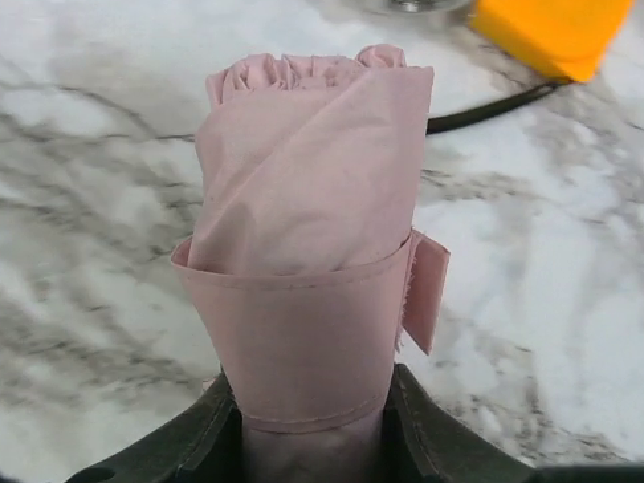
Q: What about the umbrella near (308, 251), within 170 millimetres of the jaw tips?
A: Yes.
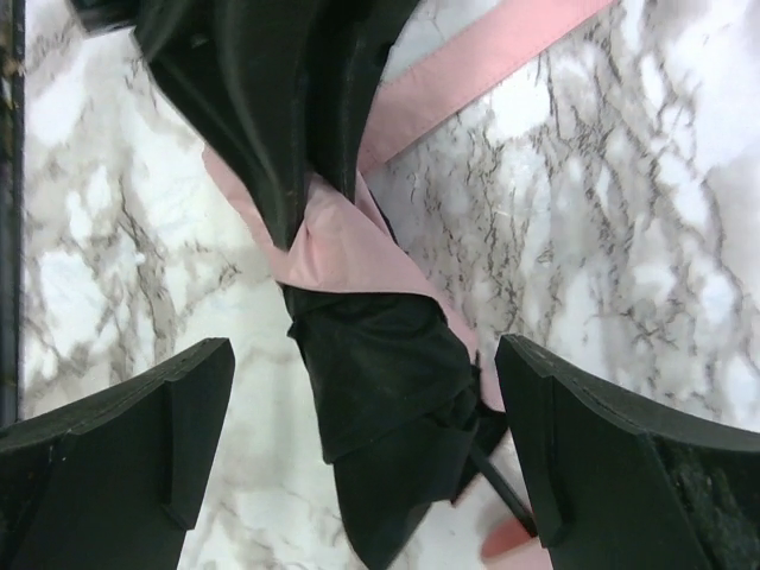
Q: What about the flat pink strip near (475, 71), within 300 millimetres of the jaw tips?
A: Yes.
